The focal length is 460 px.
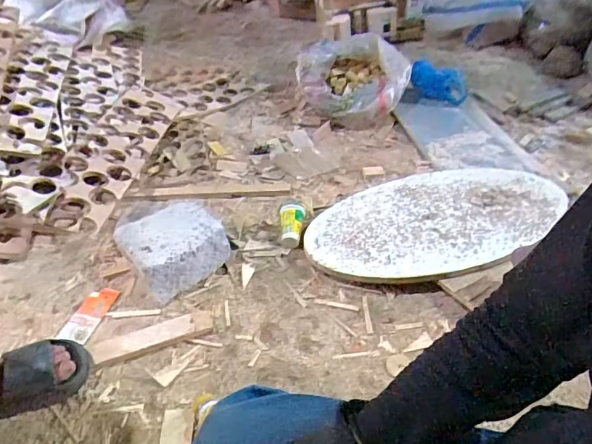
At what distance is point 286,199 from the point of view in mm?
1180

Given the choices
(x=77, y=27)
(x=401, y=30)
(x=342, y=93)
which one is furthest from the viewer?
(x=401, y=30)

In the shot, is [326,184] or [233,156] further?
[233,156]

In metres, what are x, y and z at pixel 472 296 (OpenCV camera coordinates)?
(0.335, 0.141, 0.873)

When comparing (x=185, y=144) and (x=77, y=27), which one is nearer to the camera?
(x=185, y=144)

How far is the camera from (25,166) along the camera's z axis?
1.092 meters

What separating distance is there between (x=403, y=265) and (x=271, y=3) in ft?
5.846

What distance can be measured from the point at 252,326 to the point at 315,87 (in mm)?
966

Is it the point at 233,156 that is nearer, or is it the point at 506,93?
the point at 233,156

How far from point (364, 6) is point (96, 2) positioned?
105.1 centimetres

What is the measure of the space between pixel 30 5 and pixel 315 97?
1.040 meters

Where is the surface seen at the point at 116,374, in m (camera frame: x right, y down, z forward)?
(-0.309, 0.263, 0.792)

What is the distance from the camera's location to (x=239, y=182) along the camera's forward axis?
125.3 centimetres

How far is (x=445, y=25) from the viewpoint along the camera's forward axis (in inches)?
71.05

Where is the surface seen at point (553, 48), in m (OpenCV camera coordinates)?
(0.977, -0.660, 1.748)

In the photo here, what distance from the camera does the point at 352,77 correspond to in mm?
1598

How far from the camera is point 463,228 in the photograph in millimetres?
1007

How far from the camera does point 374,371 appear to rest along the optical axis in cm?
78.6

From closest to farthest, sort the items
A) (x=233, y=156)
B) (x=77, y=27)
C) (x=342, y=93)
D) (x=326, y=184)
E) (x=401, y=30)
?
(x=326, y=184) → (x=233, y=156) → (x=342, y=93) → (x=77, y=27) → (x=401, y=30)

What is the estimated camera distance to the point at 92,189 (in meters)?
1.037

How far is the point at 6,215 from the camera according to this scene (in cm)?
107.0

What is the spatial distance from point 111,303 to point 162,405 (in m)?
0.259

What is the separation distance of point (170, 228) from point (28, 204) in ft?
1.142
